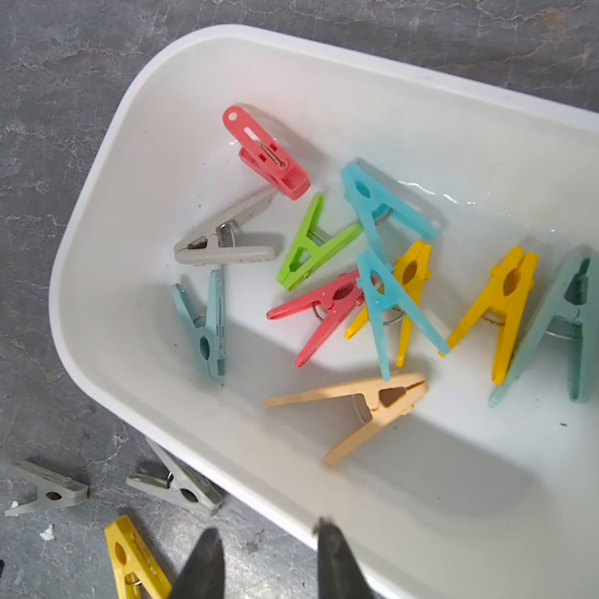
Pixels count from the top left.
[request] Tell me the sideways distance I'd have to cover to line up with the white clothespin at 182,488. Answer in centimeters.
[reply] 4.3 centimeters to the left.
[request] Tell me the sideways distance I'd have to cover to line up with the white plastic storage box at 514,516. Answer in centimeters.
[reply] 10.9 centimeters to the right.
[request] Tell me the sideways distance I'd have to cover to line up with the light-blue clothespin at 567,315. Answer in centimeters.
[reply] 12.6 centimeters to the right.
[request] To center the gripper's aim on the light-blue clothespin at 567,315, which vertical direction in the camera picture?
[reply] Up.
